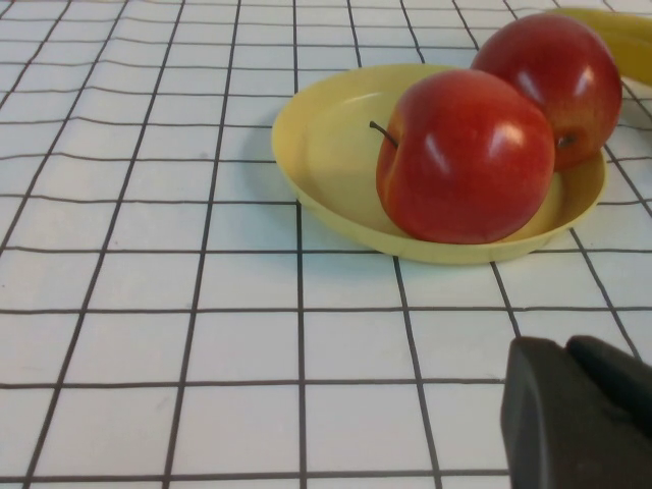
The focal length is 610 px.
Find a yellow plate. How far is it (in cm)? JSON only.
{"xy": [324, 143], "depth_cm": 37.4}
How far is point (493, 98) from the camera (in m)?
0.263
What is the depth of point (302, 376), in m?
0.250
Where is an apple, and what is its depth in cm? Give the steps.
Pixel: (555, 60)
Endpoints: (511, 22), (606, 139)
Span in pixels = sqrt((606 - 511)^2 + (139 - 22)^2) = 151 px
Actual span: about 7.8 cm
Distance = focal length * actual span / span in pixels = 610 * 7.8 / 151 = 31.5 cm
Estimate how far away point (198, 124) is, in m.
0.389
